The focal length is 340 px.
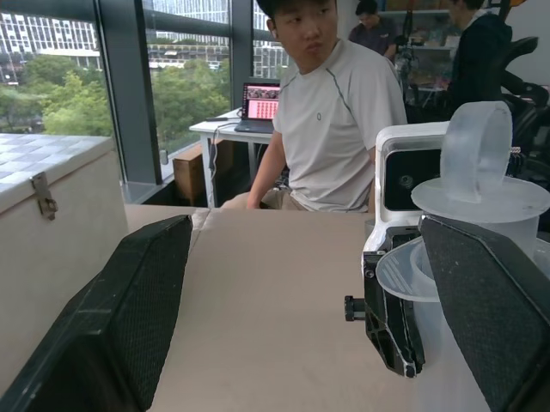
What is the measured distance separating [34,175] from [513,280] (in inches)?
14.86

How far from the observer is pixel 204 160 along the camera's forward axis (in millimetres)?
1445

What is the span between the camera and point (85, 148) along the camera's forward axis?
1.303 feet

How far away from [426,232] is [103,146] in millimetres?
428

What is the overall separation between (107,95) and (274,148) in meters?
0.688

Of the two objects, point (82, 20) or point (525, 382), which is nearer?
point (525, 382)

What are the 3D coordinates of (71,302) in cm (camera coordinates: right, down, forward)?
(-3.7, 1.7, 6.1)

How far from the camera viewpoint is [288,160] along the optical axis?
97.8 cm

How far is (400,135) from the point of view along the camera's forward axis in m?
0.174

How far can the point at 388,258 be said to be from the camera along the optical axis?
15.6 centimetres

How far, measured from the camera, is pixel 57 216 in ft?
1.149

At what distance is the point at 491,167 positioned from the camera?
0.150m

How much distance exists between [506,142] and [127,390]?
0.516 ft

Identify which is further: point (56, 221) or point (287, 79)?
point (287, 79)

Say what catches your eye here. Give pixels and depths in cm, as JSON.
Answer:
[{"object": "seated person", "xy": [331, 129], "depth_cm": 89.6}]

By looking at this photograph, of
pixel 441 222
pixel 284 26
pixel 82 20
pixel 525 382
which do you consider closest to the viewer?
pixel 525 382

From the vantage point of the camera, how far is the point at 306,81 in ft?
2.979

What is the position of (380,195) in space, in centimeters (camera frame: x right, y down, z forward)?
(5.8, -0.6, 19.3)
